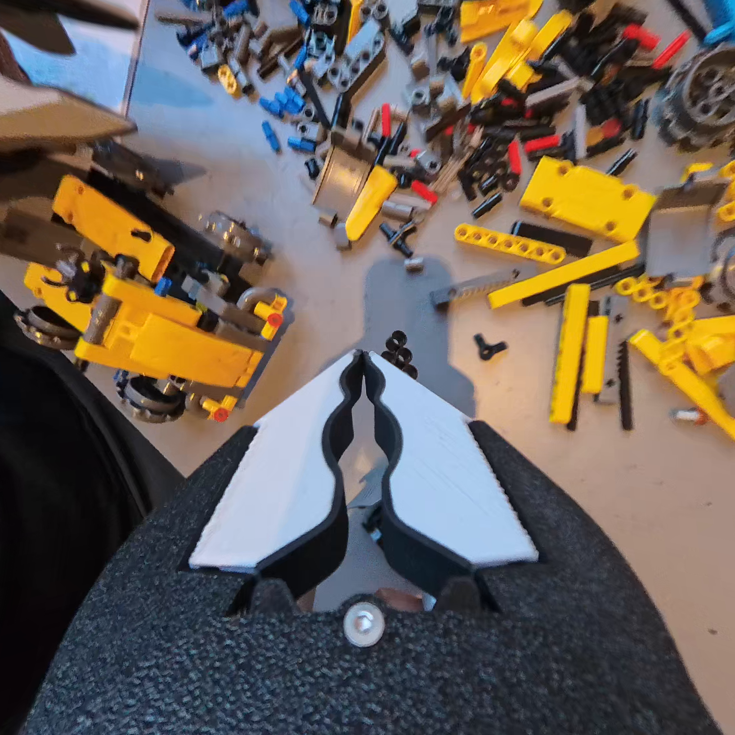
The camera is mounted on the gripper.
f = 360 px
Q1. For my depth test, please say which of the point at x=67, y=604 and the vehicle @ x=154, y=297 is the farther object.
A1. That would be the point at x=67, y=604.

Q2. For my depth test, please say which of the point at x=471, y=379 and the point at x=196, y=432 is the farther object.
A2. That would be the point at x=196, y=432.

Q3. For my depth test, please say which of the point at x=215, y=203 and the point at x=114, y=259 is the farther object.
A3. That would be the point at x=215, y=203.

Q4. For my depth test, please say which of the point at x=728, y=696 and the point at x=74, y=562 is the farther object.
A4. That would be the point at x=74, y=562.

Q5. Please give distance of the vehicle @ x=154, y=297 from the point at x=471, y=379.
A5. Estimated: 164 mm.

